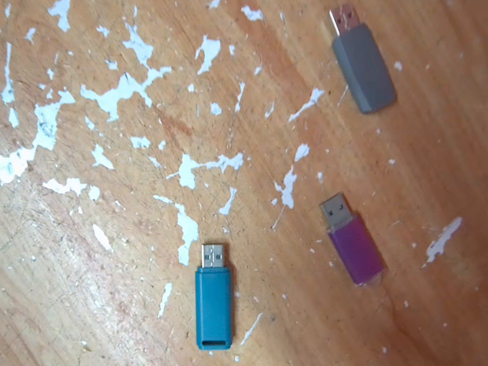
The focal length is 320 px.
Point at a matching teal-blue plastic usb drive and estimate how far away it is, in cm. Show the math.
Location: (213, 305)
Opposite edges: (195, 297), (232, 296)
Apparent size = √((232 − 195)² + (297 − 296)²) = 37 px
Actual size ≈ 2.0 cm
Depth = focal length × actual size / apparent size = 320 × 2.0 / 37 = 17.3 cm
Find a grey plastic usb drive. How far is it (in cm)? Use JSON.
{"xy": [362, 69], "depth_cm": 17.0}
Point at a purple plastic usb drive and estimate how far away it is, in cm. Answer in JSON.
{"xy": [356, 246], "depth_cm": 17.3}
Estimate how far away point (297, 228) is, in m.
0.180
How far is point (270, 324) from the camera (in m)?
0.183
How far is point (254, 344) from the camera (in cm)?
18.4
